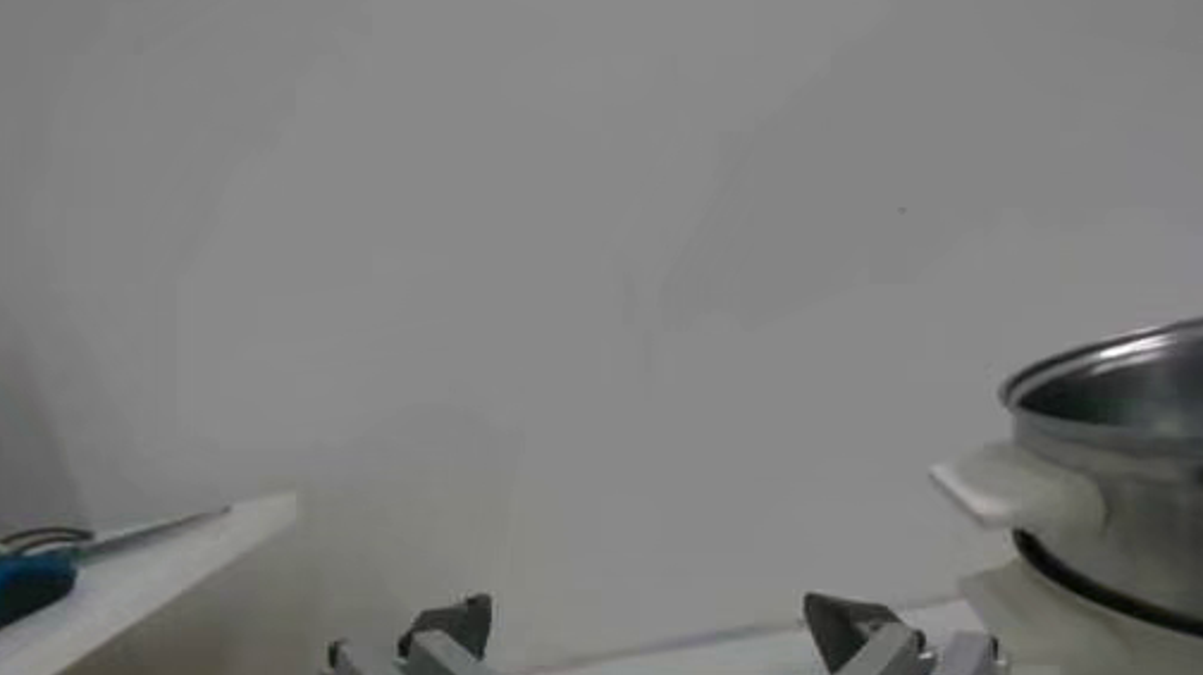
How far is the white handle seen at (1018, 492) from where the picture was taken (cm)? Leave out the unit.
31.3
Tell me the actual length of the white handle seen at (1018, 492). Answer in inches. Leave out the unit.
2.8
